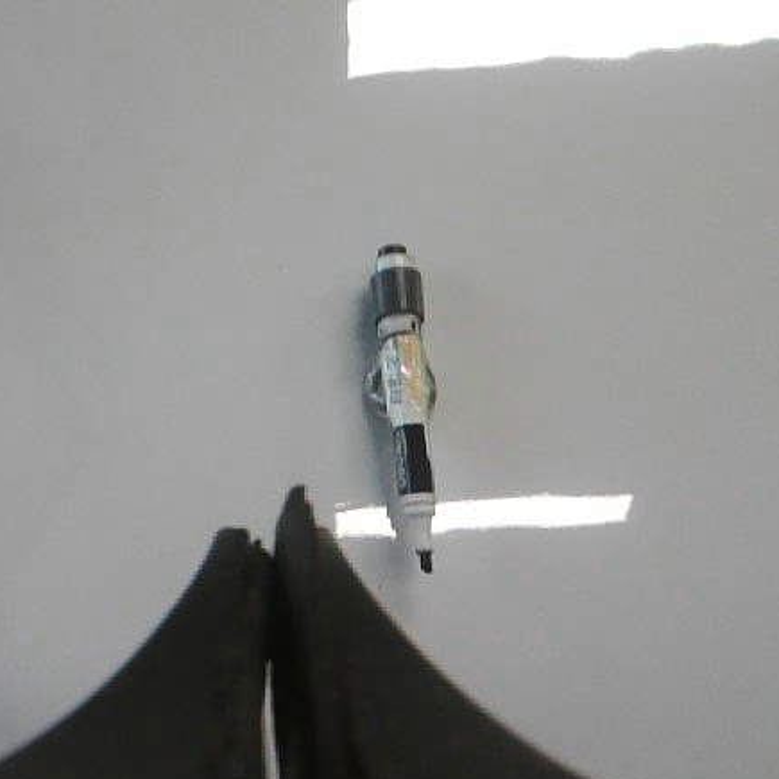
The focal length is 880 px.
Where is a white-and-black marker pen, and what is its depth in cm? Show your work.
Pixel: (402, 380)
Edges: (382, 248), (425, 569)
Apparent size = sqrt((425 - 382)^2 + (569 - 248)^2) = 324 px
Physical size: about 13.6 cm
Depth = focal length * physical size / apparent size = 880 * 13.6 / 324 = 36.9 cm
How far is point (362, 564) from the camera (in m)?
0.370
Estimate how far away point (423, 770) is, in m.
0.065
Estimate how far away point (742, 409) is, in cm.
38.2
